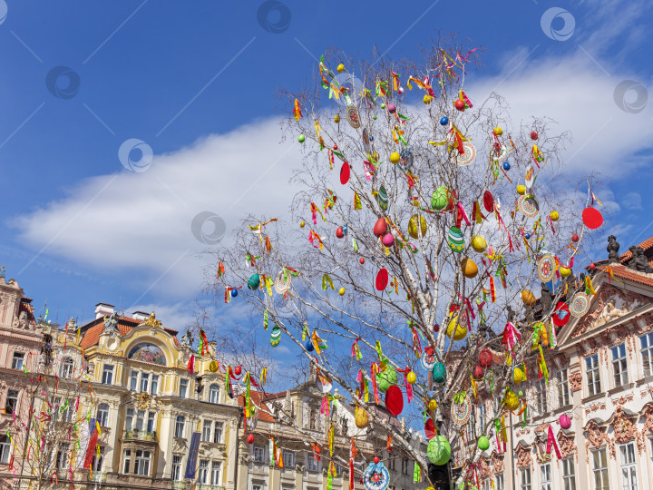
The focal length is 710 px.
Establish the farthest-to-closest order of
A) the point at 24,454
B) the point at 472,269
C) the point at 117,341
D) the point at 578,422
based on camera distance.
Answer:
the point at 117,341
the point at 24,454
the point at 578,422
the point at 472,269

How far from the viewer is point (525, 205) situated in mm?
14675

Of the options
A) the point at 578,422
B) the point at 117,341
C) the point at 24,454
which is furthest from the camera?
the point at 117,341

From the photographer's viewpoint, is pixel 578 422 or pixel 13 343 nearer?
pixel 578 422

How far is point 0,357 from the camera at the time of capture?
38032mm

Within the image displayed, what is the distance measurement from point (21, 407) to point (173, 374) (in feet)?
30.0

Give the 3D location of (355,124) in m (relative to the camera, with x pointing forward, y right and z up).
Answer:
(15.17, 0.61, 2.55)

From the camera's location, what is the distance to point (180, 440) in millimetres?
42830

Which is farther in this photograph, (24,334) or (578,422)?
(24,334)

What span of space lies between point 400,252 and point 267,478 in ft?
111

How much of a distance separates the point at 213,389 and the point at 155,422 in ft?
15.4

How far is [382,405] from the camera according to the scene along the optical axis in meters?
17.0

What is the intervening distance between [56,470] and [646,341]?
1142 inches

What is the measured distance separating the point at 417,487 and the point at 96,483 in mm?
25932

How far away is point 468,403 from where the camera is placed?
1458 cm

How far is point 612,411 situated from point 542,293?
5.43 m

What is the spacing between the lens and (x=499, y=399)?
47.5 feet

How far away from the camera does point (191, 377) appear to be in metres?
45.0

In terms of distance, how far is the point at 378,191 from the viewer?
1449 cm

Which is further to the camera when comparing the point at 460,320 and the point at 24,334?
the point at 24,334

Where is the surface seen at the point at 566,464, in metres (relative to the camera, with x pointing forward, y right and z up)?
(23.01, 7.76, -7.08)

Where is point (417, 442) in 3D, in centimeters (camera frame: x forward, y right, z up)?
(4426, 566, -1224)

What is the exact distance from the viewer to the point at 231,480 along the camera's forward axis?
142 feet
